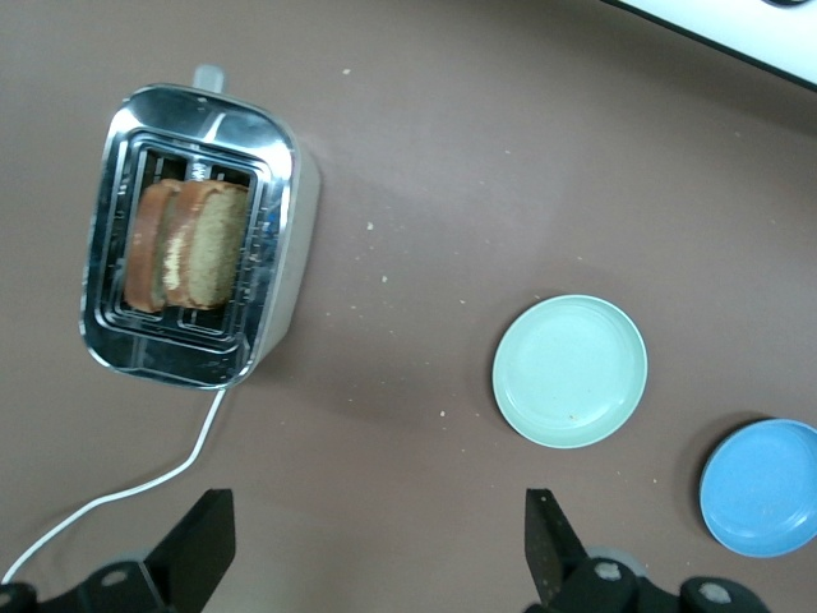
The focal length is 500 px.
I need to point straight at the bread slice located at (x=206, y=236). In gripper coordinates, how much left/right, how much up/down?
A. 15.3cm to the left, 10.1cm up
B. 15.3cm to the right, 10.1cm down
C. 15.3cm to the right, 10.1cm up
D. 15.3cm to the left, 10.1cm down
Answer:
A
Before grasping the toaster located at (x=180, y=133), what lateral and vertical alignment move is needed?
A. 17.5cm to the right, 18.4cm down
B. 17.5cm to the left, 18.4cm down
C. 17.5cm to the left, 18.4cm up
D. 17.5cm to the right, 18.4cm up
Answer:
C
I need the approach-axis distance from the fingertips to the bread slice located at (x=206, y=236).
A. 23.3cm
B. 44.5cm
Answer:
A
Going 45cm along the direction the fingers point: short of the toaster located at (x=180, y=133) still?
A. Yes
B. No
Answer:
B
